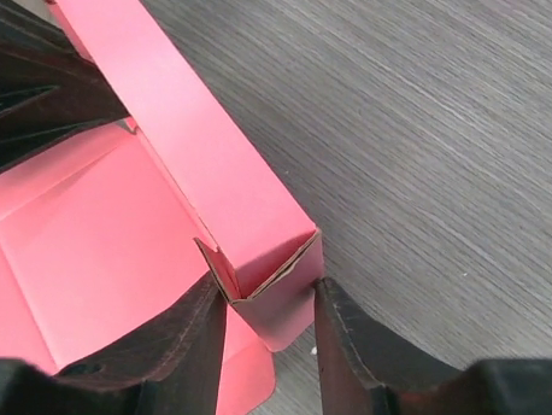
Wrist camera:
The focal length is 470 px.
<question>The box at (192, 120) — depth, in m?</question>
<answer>The box at (192, 120) sits about 0.13m away.</answer>
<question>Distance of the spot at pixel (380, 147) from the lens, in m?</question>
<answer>0.25m or so.</answer>
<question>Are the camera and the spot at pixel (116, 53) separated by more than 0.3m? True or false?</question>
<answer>False</answer>
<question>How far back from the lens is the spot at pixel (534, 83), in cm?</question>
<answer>It's roughly 25cm from the lens.</answer>
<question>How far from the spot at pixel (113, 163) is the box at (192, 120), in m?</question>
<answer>The distance is about 0.10m.</answer>
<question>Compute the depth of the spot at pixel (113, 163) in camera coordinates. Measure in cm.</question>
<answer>22cm, roughly.</answer>
